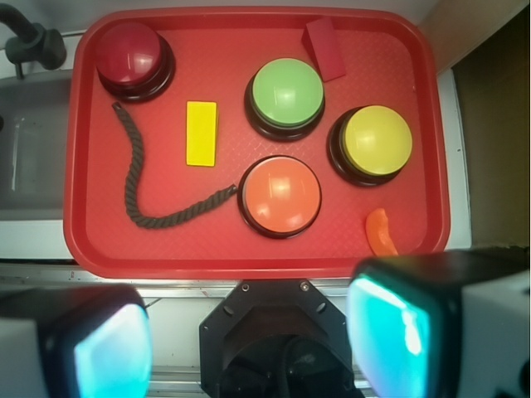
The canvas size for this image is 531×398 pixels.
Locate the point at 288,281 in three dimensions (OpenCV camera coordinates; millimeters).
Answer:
(35, 77, 267)

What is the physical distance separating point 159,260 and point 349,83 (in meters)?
0.287

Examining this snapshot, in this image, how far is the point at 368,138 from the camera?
26.6cm

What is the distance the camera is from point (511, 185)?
257mm

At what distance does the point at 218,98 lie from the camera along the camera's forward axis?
0.989 ft

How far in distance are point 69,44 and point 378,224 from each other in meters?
0.417

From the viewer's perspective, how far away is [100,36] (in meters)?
0.302

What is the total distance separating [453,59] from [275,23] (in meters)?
0.207

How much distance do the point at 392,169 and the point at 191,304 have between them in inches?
9.72

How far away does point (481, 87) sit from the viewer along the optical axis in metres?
0.279

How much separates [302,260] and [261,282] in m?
0.050

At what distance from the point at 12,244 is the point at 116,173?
5.86 inches

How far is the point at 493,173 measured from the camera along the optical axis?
10.85 inches

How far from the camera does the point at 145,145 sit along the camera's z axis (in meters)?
0.296

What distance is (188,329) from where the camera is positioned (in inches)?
11.13

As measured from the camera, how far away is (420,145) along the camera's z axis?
0.302m

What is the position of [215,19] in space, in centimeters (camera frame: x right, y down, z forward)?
(-4.2, -20.8, 30.2)

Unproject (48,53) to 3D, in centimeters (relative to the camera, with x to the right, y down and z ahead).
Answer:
(-23.5, -17.3, 29.0)
